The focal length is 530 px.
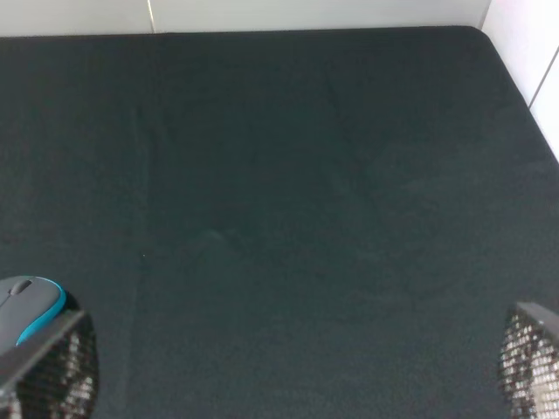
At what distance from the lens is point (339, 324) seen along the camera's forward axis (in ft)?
1.339

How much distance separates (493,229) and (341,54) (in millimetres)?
289

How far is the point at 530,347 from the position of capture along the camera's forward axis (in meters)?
0.119

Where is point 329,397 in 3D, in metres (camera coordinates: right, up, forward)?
(0.034, -0.131, 0.373)

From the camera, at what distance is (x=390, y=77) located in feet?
2.018

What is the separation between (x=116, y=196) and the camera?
485mm

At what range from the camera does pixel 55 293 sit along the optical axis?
393mm

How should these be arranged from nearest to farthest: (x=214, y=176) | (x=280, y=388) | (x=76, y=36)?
1. (x=280, y=388)
2. (x=214, y=176)
3. (x=76, y=36)

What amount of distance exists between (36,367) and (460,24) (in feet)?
2.351

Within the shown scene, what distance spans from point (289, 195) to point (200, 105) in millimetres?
158

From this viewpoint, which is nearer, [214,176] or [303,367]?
[303,367]

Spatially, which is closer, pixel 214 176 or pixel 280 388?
pixel 280 388

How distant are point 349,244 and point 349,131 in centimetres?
14.8

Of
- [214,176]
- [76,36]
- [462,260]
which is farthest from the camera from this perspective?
[76,36]

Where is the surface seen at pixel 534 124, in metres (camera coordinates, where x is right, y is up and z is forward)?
(0.268, 0.091, 0.568)

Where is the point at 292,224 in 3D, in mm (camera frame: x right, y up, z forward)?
(10, -13, 470)

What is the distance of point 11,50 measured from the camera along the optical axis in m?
0.626

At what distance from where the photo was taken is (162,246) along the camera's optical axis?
1.478 ft

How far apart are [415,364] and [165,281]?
0.663 ft

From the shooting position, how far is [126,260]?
0.440 meters

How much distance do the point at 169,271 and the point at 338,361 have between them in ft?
0.503

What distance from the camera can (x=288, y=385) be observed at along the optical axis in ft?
1.238

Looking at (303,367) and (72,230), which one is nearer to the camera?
(303,367)
